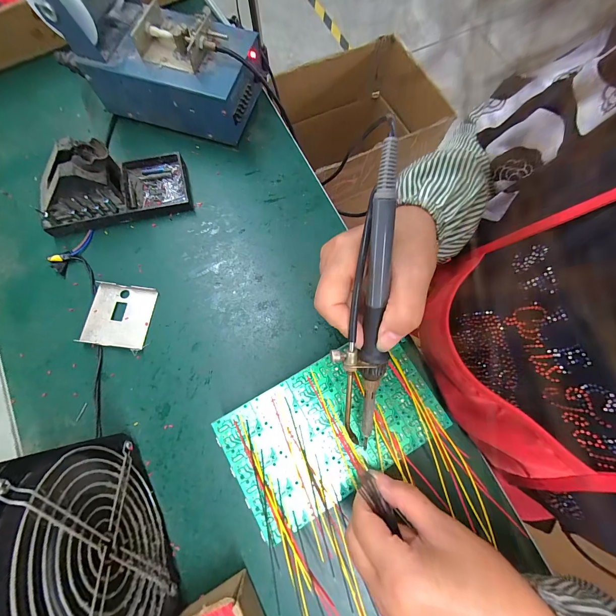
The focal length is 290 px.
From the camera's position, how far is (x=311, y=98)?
2.549ft

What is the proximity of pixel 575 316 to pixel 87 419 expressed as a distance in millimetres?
423

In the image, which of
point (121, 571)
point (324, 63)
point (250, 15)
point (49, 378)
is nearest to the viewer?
point (121, 571)

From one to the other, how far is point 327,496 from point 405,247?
200mm

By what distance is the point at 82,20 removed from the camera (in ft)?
1.015

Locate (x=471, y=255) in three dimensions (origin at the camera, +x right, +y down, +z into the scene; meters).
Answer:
(0.144, -0.046, 0.256)

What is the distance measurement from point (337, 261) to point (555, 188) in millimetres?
175

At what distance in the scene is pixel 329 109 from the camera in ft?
2.752

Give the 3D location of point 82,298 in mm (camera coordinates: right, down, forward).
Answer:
(-253, -11, 327)

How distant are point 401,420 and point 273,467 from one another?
0.114 metres

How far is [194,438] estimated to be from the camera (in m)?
0.292

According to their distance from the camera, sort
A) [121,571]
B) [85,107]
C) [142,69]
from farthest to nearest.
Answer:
[85,107], [142,69], [121,571]

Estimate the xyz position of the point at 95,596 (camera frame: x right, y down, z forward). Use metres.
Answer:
(-0.129, 0.175, 0.177)

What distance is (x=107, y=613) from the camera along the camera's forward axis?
0.588 feet

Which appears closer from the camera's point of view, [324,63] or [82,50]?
[82,50]

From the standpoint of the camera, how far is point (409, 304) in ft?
0.575

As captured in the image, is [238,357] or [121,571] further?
[238,357]

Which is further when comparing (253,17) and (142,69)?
(253,17)

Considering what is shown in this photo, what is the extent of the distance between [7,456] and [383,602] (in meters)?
0.353

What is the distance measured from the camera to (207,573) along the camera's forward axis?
262mm

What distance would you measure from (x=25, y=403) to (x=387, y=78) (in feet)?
3.422

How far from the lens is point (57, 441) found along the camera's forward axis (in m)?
0.288

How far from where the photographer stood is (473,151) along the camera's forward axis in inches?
10.78
